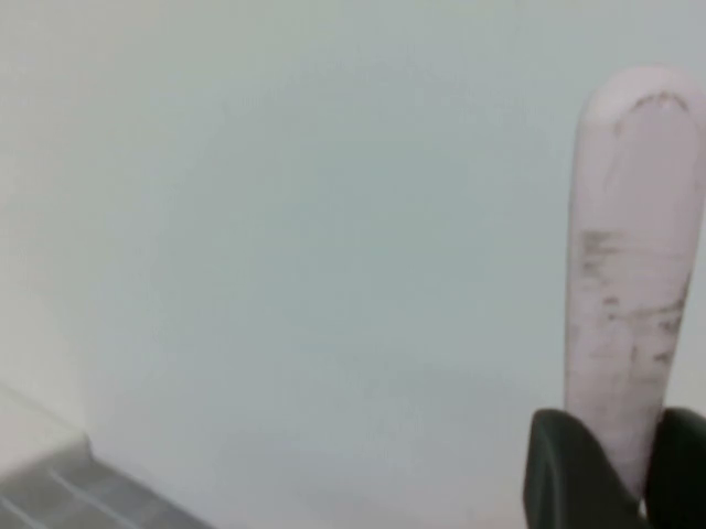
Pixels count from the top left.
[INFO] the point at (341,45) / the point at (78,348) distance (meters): 0.35
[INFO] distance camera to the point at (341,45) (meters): 0.33
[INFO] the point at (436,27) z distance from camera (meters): 0.30
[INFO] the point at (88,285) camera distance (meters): 0.51
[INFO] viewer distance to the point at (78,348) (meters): 0.54
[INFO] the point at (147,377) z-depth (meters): 0.50
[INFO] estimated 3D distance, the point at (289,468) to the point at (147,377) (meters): 0.14
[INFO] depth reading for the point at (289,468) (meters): 0.44
